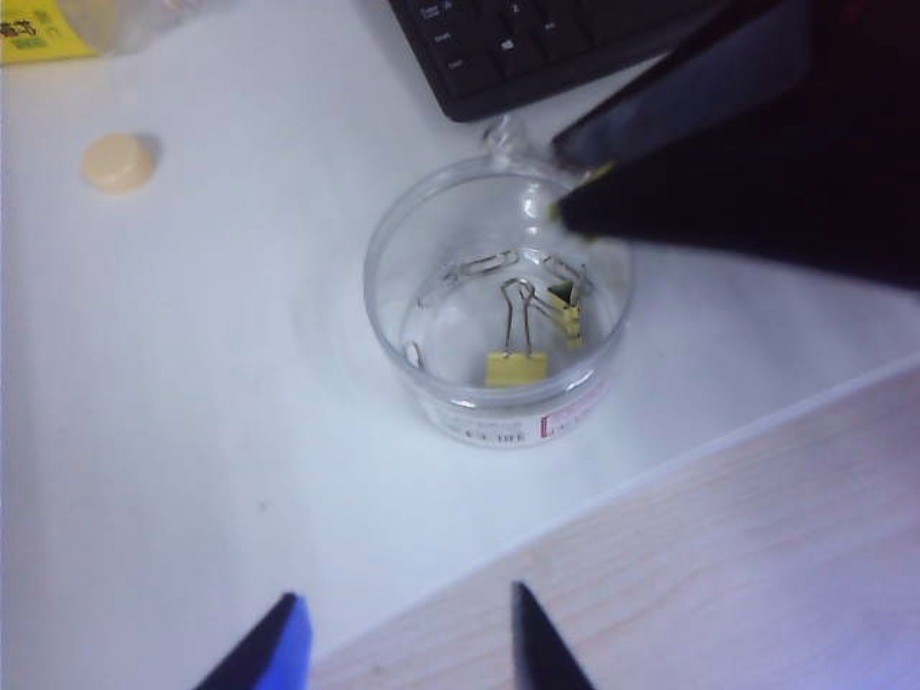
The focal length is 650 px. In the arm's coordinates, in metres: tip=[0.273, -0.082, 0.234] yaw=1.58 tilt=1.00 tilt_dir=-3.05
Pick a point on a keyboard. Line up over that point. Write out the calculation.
Keyboard: pixel (493, 56)
Spot straight below the gripper: (512, 670)
Offset right in the image ≈ 0.001 m
Offset up in the image ≈ 0.274 m
Image right, in the arm's axes = (cos(yaw), sin(yaw)) = (cos(1.58), sin(1.58)) = (-0.009, 1.000)
Image up, in the arm's axes = (-sin(yaw), cos(yaw)) = (-1.000, -0.009)
Move = offset right × image right + offset up × image up = 0.001 × (-0.009, 1.000) + 0.274 × (-1.000, -0.009) = (-0.274, -0.001) m
Goal = tip + move = (0.273, -0.082) + (-0.274, -0.001) = (-0.001, -0.083) m
Length of the move = √((-0.274)² + (-0.001)²) = 0.274 m
Lined up to begin with (within 0.02 m)? 0.274 ≥ 0.02, so no
